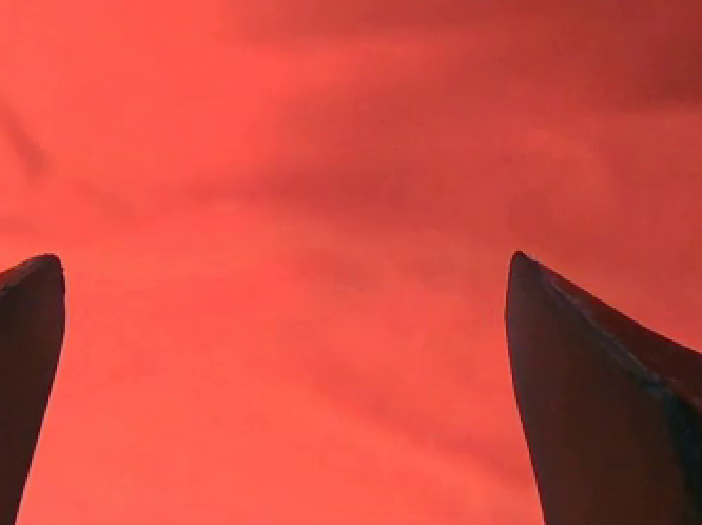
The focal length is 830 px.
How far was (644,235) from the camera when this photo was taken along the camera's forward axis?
0.20 m

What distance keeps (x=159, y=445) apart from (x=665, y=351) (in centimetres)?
20.4

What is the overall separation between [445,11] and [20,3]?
0.11 meters

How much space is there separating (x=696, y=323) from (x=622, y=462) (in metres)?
0.13

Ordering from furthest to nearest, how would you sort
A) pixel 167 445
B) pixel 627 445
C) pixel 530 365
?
pixel 167 445
pixel 530 365
pixel 627 445

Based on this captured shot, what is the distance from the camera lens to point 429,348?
0.768 feet

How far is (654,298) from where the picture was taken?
21.4 centimetres

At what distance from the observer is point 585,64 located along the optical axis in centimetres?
18.5

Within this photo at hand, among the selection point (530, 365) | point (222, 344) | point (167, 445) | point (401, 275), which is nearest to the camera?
point (530, 365)

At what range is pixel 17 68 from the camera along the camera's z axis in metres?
0.21

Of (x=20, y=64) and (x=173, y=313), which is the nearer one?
(x=20, y=64)

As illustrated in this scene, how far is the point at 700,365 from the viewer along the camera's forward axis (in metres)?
0.10

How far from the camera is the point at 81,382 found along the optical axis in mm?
264

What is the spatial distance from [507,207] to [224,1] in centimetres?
8.5

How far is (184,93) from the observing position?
0.20m

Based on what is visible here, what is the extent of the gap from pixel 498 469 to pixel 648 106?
0.388 ft

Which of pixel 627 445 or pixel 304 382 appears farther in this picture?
pixel 304 382

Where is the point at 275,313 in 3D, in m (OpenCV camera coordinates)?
(-0.022, 0.014, 0.237)

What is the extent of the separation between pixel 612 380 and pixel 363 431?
16.2 cm

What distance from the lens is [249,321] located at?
240 millimetres

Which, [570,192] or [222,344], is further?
[222,344]

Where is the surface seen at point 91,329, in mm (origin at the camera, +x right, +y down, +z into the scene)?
(-79, 20, 252)

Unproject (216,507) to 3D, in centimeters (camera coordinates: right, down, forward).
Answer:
(-4.5, 8.1, 28.3)
